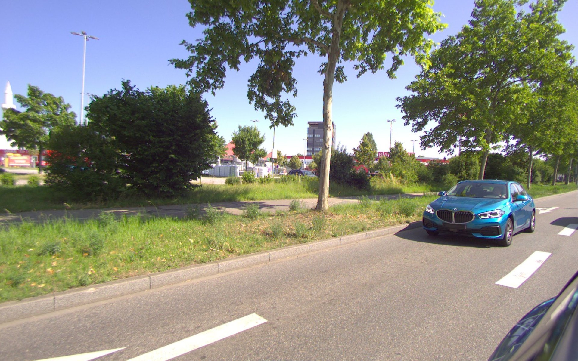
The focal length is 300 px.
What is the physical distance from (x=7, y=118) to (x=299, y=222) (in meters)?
30.5

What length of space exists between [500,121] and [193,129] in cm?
1858

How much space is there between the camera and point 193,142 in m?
12.4

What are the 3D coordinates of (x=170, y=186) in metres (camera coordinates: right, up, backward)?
(-5.08, -0.38, -13.28)

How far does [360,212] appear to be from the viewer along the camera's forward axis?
1010cm

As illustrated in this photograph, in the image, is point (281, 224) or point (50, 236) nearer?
point (50, 236)

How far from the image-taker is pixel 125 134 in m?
11.2

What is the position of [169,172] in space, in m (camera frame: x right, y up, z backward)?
(-4.95, 0.18, -12.81)

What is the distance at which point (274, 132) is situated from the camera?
4073cm

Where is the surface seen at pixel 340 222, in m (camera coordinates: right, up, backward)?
(1.54, -1.20, -8.26)

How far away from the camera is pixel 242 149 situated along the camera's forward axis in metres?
40.5

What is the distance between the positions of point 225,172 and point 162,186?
30.9m

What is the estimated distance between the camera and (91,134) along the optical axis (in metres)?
11.3

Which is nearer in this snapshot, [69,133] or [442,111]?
[69,133]

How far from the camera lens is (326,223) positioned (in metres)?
7.53

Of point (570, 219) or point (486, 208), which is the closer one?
point (486, 208)

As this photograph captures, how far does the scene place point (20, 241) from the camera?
5.15 metres

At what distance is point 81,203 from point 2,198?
319 cm

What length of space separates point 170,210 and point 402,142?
37.8m

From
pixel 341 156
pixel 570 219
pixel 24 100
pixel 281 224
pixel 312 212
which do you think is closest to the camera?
pixel 281 224

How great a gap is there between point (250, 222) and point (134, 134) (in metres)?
6.85

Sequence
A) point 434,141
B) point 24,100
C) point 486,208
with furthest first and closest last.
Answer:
point 24,100, point 434,141, point 486,208

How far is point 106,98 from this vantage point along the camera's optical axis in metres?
11.9
